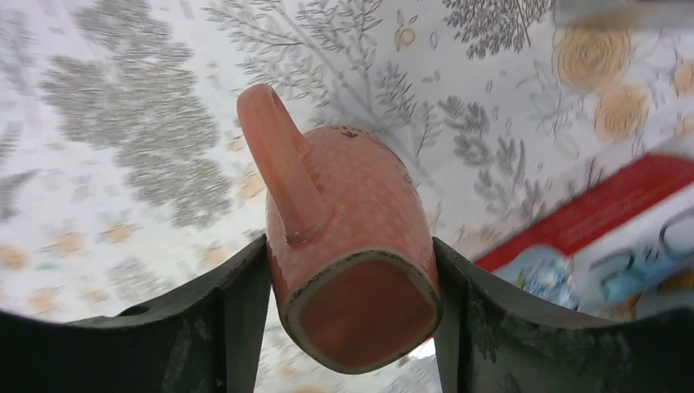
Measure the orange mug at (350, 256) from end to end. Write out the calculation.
True span ≈ 9.0 cm
Edge pixels: (325, 126), (373, 369)
Span in pixels = √((373 − 325)² + (369 − 126)²) = 248 px
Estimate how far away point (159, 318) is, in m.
0.06
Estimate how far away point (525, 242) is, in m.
0.22
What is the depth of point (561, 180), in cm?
21.5
